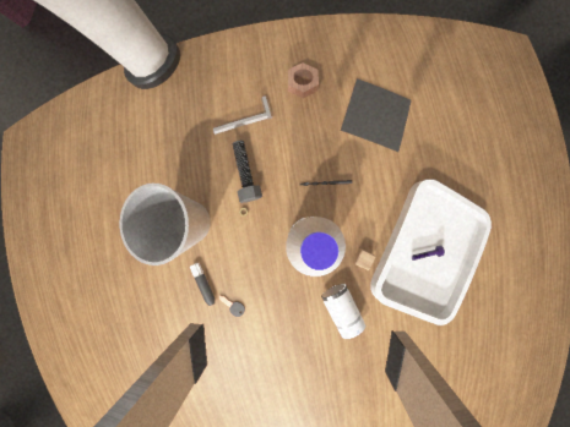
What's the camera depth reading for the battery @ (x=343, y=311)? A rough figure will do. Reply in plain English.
It's roughly 303mm from the lens.
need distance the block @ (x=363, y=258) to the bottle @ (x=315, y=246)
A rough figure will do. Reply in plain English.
It comes to 126mm.
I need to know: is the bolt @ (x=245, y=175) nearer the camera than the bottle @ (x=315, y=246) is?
No.
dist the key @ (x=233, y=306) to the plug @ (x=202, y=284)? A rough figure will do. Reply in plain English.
It's about 48mm.
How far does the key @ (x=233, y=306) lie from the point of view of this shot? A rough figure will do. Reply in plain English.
About 336mm from the camera.
